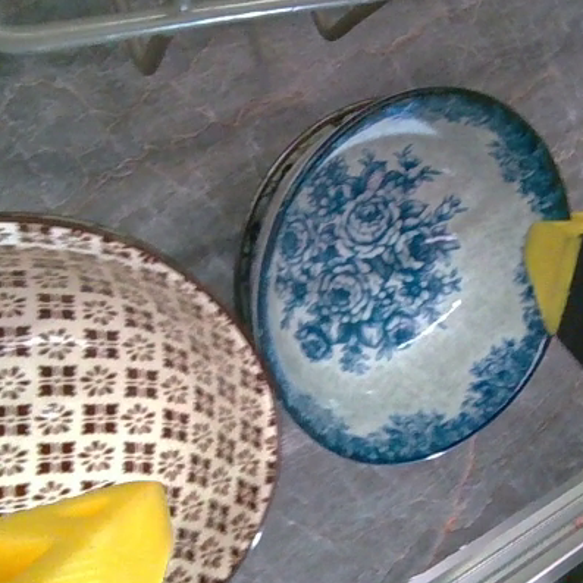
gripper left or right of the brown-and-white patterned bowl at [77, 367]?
right
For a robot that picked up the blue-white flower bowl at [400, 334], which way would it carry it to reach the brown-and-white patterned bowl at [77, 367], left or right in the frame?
left
